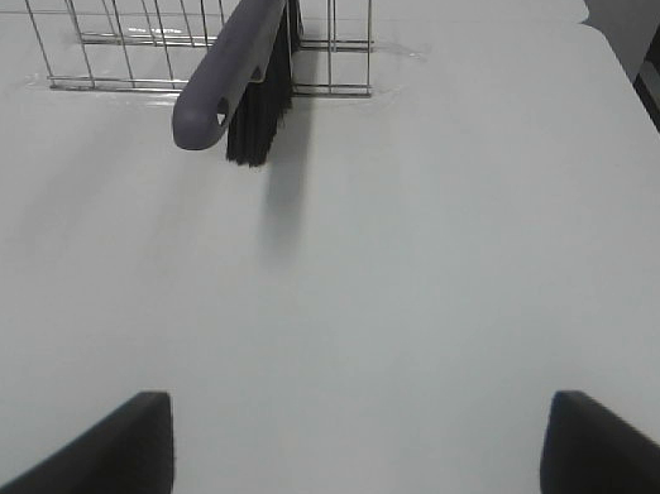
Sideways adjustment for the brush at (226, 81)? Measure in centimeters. 7 centimeters left or so.
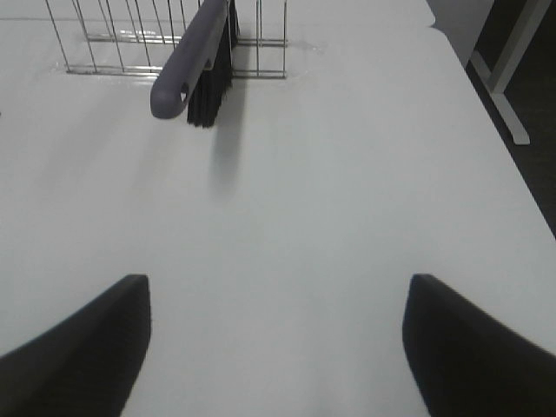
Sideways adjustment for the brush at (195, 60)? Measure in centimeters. 7 centimeters left or so.
